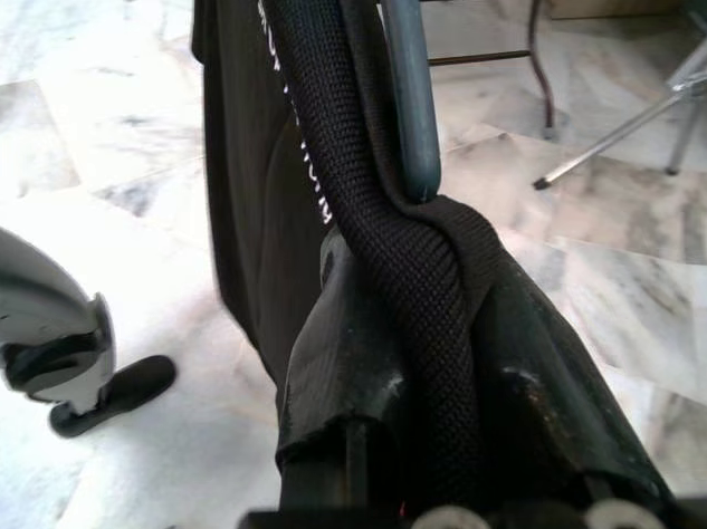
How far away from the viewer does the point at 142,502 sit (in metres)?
0.67

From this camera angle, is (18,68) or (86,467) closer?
(86,467)

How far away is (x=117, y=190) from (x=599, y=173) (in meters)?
1.15

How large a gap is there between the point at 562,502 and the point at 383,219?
0.151 ft

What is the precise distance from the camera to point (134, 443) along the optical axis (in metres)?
0.71

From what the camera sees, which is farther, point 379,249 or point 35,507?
point 35,507

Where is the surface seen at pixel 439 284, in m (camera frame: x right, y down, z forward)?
(0.011, 0.003, 0.058)

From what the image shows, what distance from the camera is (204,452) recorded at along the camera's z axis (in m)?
0.72

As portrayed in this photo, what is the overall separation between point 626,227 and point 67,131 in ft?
4.25

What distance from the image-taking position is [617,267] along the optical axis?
101.8cm

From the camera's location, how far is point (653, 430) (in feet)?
2.80

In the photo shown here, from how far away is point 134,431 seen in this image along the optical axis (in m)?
0.72

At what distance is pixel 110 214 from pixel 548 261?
92.5cm

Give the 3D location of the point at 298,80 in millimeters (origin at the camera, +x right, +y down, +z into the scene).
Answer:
(-9, -29, 70)

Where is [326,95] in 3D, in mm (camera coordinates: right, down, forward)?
(-4, -26, 68)

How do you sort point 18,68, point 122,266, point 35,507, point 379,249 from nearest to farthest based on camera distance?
point 379,249, point 35,507, point 122,266, point 18,68

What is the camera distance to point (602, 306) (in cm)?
96.1

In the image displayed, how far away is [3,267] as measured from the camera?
1.031ft

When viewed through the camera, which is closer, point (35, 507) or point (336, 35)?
point (336, 35)

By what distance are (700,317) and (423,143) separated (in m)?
1.19

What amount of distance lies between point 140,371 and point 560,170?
3.197ft

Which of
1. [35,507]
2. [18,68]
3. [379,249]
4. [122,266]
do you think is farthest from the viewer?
[18,68]

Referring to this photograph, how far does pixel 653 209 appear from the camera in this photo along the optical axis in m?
1.13
